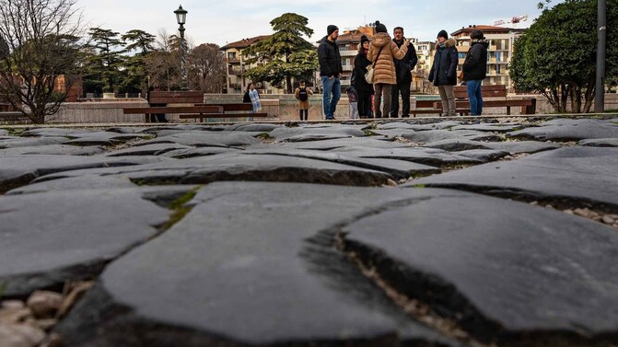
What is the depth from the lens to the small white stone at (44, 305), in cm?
87.0
